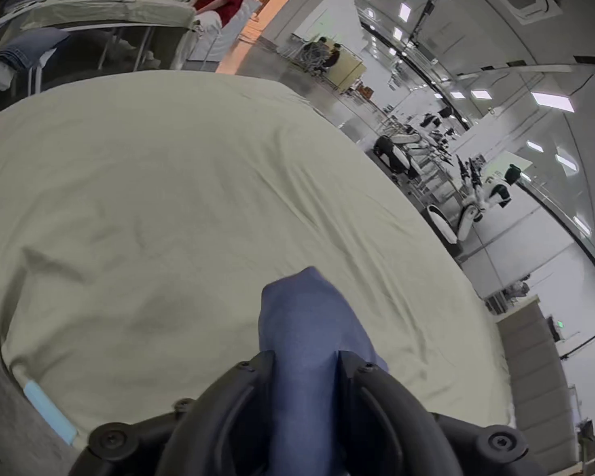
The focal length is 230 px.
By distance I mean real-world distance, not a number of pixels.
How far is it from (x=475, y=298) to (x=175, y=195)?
1.415m

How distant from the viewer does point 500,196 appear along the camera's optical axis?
1.870 meters

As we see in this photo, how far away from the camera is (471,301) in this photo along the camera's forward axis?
0.861 meters

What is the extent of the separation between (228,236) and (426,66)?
8968 mm

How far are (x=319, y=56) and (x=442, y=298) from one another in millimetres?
6828

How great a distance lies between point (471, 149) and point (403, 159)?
2973mm

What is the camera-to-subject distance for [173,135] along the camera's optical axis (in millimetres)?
301

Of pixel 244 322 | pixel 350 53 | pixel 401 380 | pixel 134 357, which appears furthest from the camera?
pixel 350 53

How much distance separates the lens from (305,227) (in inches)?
14.17

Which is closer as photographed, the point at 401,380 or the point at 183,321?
the point at 183,321

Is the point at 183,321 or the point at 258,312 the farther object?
the point at 258,312

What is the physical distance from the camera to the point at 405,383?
0.910 ft

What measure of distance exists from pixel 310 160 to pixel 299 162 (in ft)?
0.196

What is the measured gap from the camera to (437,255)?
0.819 m

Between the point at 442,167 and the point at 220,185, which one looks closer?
the point at 220,185

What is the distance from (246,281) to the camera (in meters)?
0.238

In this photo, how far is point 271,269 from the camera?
0.268 m

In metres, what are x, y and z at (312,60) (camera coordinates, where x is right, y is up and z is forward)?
(0.324, 4.930, 5.138)

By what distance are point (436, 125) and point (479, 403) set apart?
12.604 ft

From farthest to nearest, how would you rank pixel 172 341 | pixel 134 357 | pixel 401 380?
pixel 401 380 > pixel 172 341 > pixel 134 357

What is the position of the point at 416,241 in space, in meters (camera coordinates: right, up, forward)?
(0.408, -0.008, 0.719)

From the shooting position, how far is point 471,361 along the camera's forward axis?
496mm

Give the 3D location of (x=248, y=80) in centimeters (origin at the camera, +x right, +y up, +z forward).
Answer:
(-18.0, 56.5, 69.1)
